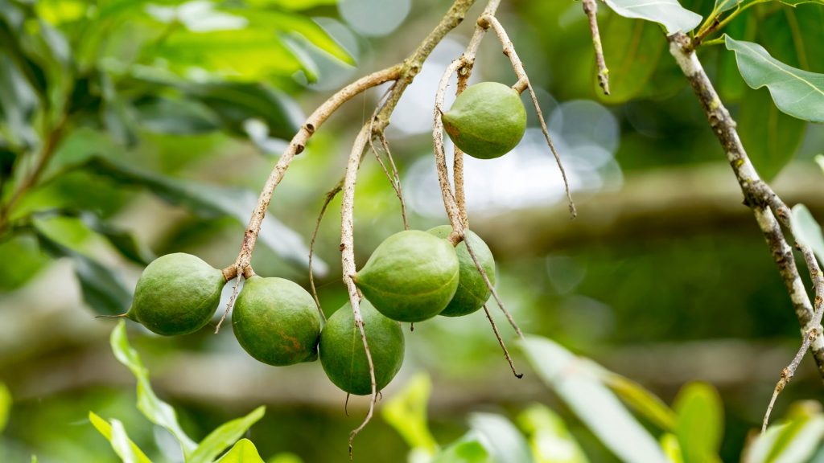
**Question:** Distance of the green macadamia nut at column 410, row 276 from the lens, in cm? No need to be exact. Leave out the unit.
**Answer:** 32

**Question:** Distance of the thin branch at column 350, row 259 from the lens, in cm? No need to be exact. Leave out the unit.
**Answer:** 33

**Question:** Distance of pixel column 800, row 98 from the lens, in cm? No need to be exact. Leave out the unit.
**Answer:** 39

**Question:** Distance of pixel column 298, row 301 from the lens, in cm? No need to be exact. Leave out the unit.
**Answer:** 34

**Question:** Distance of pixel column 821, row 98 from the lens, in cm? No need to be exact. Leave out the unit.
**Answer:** 39

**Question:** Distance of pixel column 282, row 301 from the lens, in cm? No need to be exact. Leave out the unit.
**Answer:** 34

